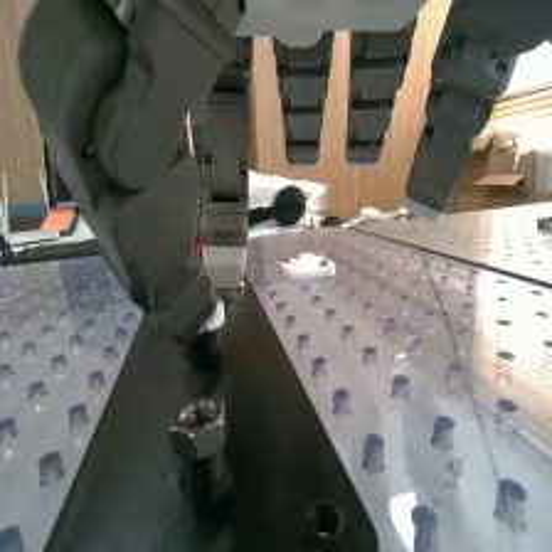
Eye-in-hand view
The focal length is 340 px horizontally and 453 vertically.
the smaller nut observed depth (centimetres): 8
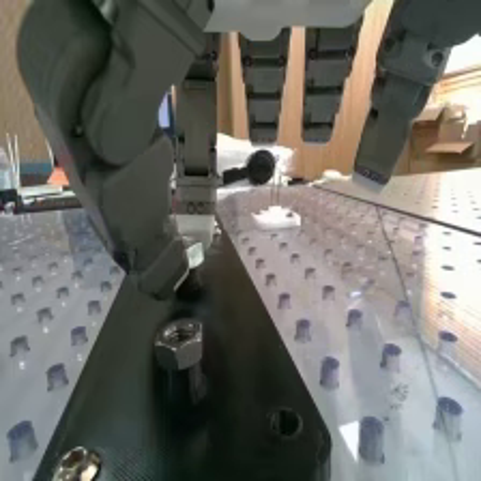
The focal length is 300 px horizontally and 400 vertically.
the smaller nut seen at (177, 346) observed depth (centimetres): 8
